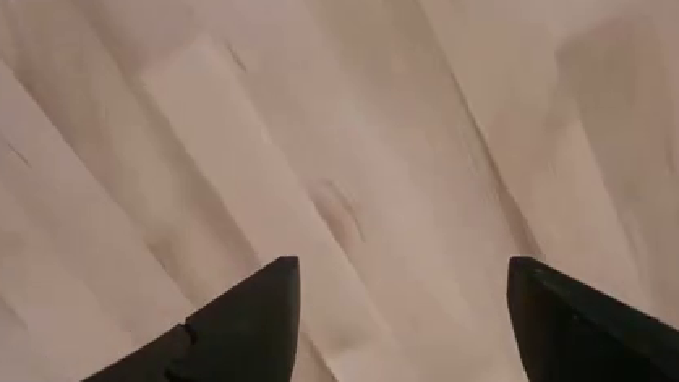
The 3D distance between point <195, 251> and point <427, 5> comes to 175mm.
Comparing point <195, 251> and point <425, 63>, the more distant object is point <195, 251>.
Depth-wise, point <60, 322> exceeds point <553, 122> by 51mm.
